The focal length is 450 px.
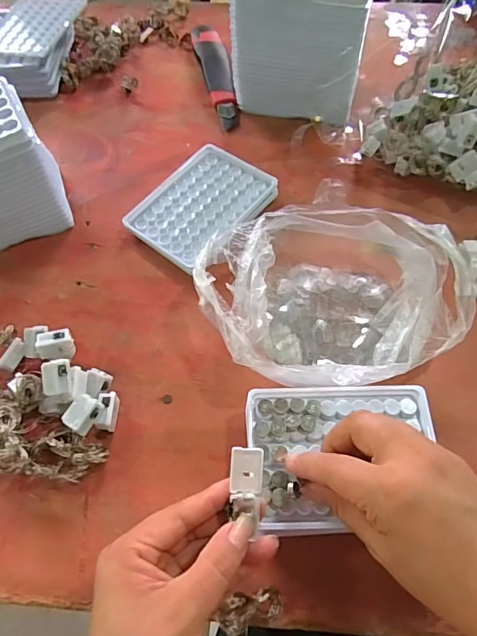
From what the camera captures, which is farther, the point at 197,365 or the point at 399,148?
the point at 399,148

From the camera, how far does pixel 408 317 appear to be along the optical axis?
36.1cm

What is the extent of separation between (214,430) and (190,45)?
0.492 m

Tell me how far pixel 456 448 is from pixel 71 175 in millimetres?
454

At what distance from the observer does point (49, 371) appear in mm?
330

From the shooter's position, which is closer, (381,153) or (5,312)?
(5,312)

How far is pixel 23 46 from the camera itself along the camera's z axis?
519 mm

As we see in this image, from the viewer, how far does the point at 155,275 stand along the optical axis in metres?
0.421

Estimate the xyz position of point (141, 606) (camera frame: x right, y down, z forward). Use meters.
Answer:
(-0.049, 0.147, 0.227)

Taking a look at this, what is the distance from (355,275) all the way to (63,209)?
288 millimetres

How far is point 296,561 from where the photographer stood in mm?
307

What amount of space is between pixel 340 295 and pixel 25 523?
1.018 ft

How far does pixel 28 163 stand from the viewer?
38.6 centimetres

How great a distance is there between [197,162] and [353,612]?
1.351 ft

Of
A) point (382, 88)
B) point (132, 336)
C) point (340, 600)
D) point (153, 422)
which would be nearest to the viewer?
point (340, 600)

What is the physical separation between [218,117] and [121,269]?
0.740 ft

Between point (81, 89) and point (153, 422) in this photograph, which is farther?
point (81, 89)

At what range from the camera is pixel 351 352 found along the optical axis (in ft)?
1.224

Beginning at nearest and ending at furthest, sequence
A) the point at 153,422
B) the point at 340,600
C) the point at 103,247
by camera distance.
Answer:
the point at 340,600 < the point at 153,422 < the point at 103,247

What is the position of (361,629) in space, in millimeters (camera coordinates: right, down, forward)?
(79, 201, 288)

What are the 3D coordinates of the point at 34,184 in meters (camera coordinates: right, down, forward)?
(-0.184, -0.120, 0.403)

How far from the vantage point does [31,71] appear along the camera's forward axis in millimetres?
515

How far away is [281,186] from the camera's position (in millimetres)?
466
